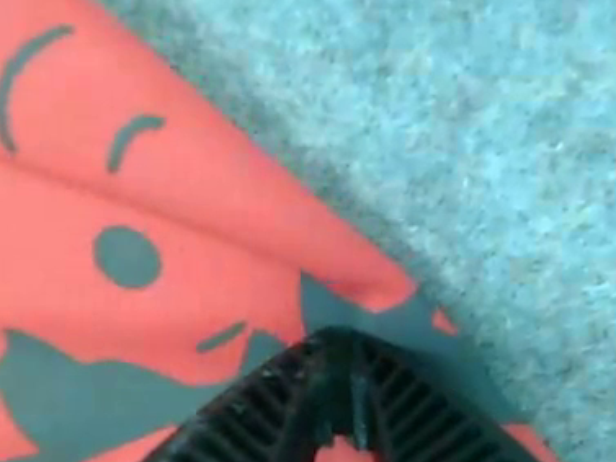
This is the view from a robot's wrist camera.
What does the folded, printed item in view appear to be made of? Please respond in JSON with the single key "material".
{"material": "fabric"}

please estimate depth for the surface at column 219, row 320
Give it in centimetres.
12.6

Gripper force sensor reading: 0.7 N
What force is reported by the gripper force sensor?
The gripper force sensor reports a force of 0.7 N.

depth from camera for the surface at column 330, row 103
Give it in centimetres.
10.8

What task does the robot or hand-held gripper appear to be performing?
Handling or folding cloth

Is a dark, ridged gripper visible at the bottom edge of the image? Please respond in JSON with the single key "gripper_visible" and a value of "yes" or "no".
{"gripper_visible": "yes"}

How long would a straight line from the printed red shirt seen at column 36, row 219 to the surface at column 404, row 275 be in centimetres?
6.0

